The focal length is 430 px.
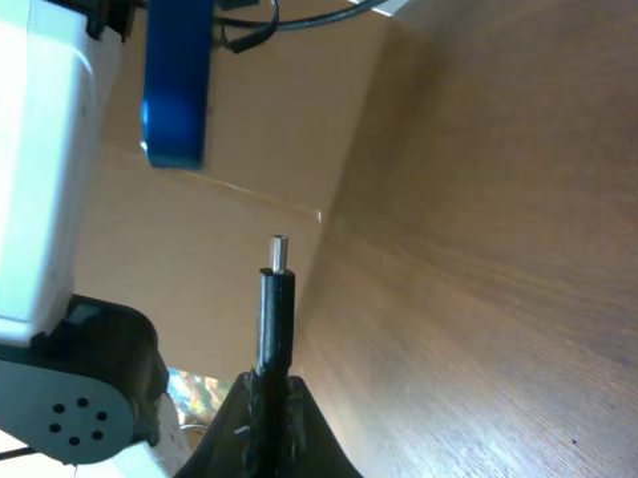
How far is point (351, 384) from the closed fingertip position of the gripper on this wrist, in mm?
514

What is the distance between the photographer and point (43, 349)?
0.229 meters

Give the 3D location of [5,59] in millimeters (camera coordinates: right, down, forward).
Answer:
(-148, -85, 189)

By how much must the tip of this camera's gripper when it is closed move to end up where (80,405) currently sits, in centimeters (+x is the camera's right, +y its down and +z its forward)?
(-12.6, 6.1, 13.8)

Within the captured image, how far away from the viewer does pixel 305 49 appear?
857 mm

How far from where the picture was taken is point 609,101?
0.326 meters

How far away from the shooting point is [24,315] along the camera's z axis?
22.2cm

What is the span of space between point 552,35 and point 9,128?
0.434 m

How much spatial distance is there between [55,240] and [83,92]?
0.081 meters

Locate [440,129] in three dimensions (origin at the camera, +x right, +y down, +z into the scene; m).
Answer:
(0.149, -0.136, 0.551)

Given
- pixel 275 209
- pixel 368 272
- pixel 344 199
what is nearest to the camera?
pixel 368 272

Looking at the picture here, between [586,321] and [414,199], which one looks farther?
[414,199]

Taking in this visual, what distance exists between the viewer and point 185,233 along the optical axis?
34.18 inches

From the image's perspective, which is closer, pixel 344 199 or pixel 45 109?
pixel 45 109

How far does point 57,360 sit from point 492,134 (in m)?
0.422

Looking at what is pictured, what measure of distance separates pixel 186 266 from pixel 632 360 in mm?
767

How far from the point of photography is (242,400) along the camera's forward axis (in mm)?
77

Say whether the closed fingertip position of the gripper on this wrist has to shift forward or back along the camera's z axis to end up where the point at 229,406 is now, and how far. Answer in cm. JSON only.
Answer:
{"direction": "back", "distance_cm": 2.1}

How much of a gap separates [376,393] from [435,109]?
14.40 inches

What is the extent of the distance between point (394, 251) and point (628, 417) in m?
0.338

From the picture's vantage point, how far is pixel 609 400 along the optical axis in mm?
265

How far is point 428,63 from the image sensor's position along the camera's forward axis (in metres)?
0.637

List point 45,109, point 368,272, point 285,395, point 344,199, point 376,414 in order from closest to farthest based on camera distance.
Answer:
point 285,395, point 45,109, point 376,414, point 368,272, point 344,199

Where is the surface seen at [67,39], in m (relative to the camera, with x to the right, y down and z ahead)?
(-0.120, -0.095, 0.193)

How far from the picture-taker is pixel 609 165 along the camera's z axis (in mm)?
310

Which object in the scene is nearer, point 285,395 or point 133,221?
point 285,395

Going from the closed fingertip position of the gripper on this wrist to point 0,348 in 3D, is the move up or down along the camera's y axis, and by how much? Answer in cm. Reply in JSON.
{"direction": "down", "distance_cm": 2.5}
